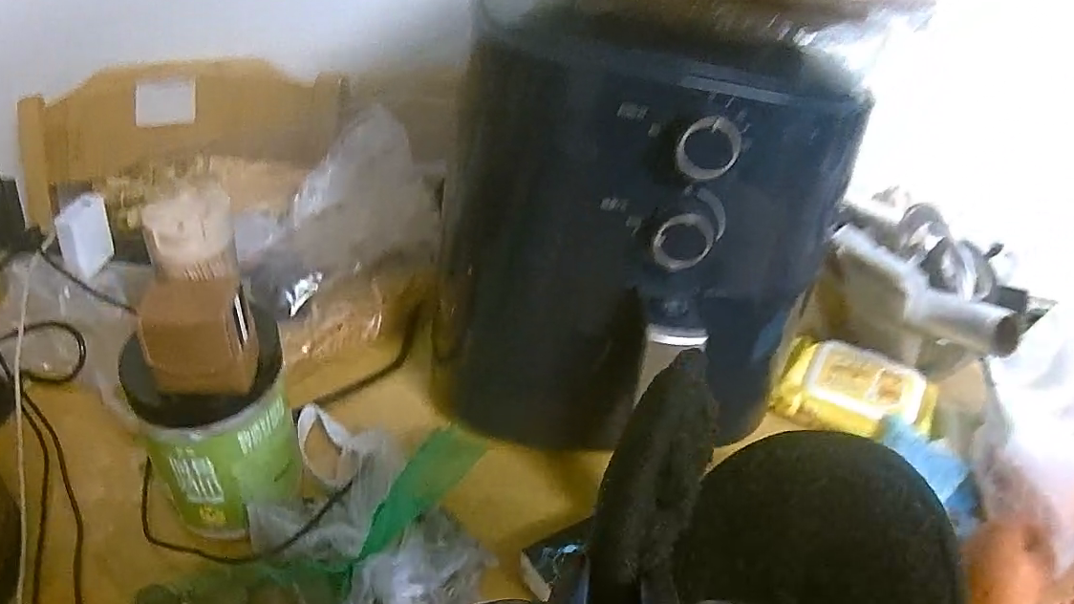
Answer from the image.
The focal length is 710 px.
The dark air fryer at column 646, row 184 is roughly 224 mm across.
